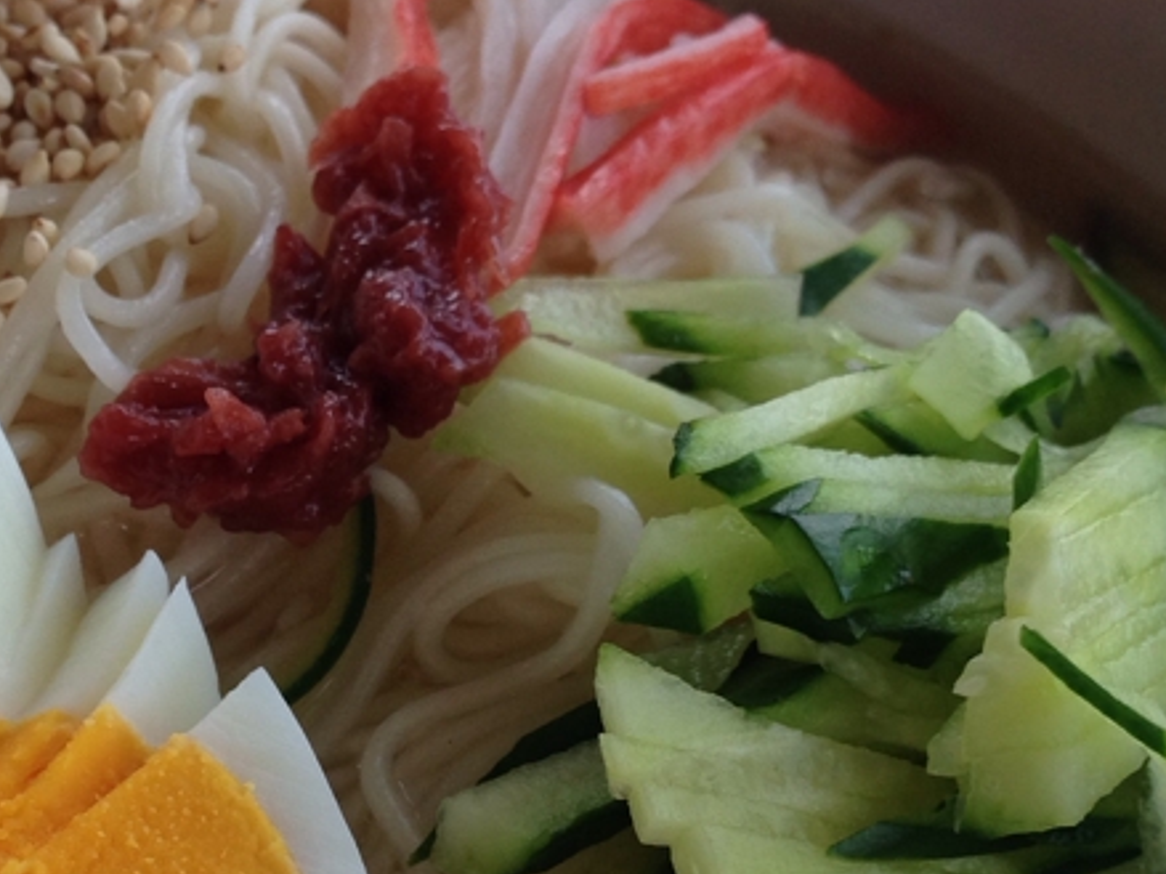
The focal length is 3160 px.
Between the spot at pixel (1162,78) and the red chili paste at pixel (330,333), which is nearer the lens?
The red chili paste at pixel (330,333).
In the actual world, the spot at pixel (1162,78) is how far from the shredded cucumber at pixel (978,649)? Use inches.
~2.6 in.
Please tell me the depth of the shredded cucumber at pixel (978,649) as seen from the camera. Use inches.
~7.3 in.
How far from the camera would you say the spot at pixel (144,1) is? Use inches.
~8.7 in.
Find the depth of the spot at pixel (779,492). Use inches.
~7.3 in.
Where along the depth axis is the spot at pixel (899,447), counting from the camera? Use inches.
~7.7 in.
